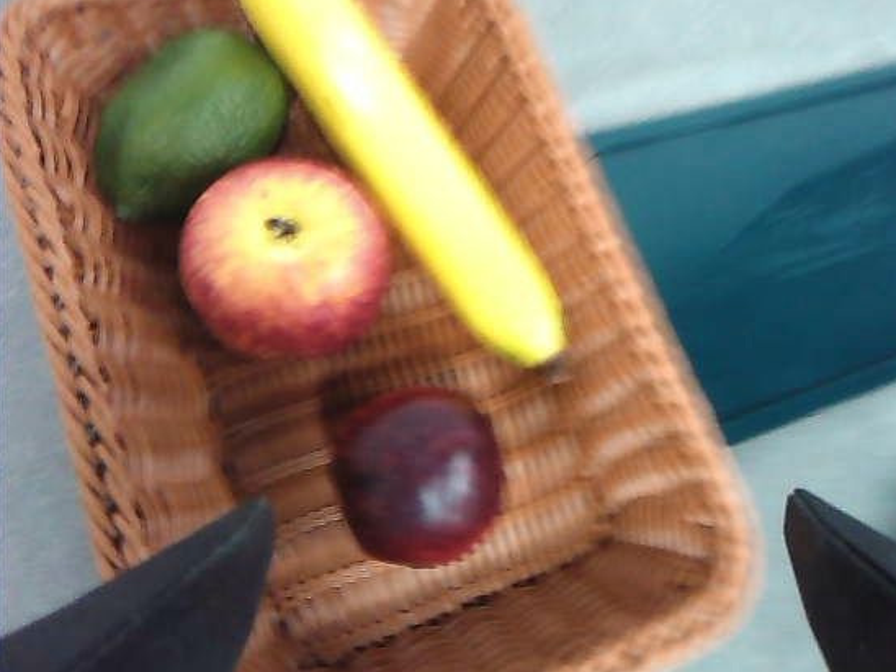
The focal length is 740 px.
> If a vertical line through the gripper splits the frame and I delete the piece holding the banana, is it the left or right piece that gets deleted?
[a] left [b] right
a
> In the camera view, which side of the banana, left or right, faces toward the gripper?
[a] right [b] left
a
